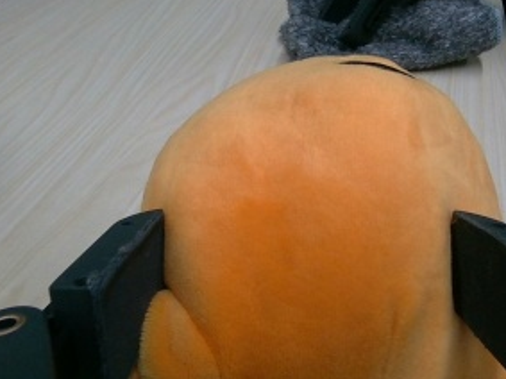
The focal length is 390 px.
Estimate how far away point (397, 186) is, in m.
0.087
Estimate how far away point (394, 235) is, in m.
0.084
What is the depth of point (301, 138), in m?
0.087
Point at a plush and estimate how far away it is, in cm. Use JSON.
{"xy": [315, 176], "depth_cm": 8.5}
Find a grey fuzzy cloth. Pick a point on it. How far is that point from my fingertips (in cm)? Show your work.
Where the fingertips would meet: at (304, 233), depth ≈ 11.4 cm
Grey fuzzy cloth: at (438, 29), depth ≈ 29.1 cm
Forward = object depth - fingertip depth = 29.1 - 11.4 = 17.7 cm
Right of the fingertips ≈ 11.6 cm
Down from the fingertips ≈ -14.2 cm
Distance = √(forward² + right² + down²) = √(17.7² + 11.6² + (-14.2)²) = 25.5 cm
